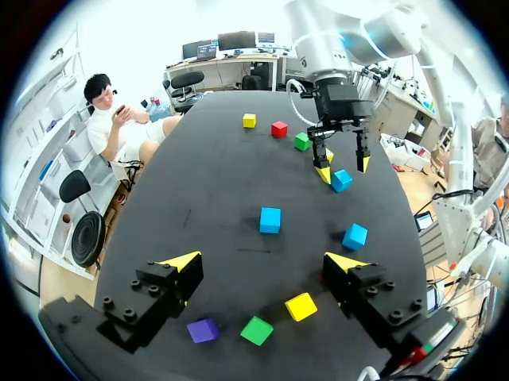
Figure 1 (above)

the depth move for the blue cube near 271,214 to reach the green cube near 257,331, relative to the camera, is closer
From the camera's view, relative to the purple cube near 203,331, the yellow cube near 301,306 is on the right.
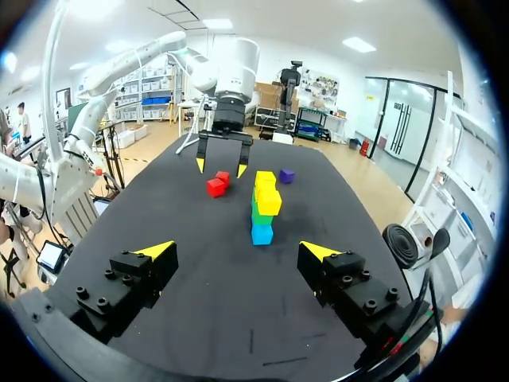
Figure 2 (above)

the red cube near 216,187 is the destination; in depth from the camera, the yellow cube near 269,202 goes farther
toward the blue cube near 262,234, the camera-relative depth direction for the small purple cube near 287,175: closer
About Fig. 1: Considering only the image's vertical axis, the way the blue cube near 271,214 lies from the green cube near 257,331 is up.
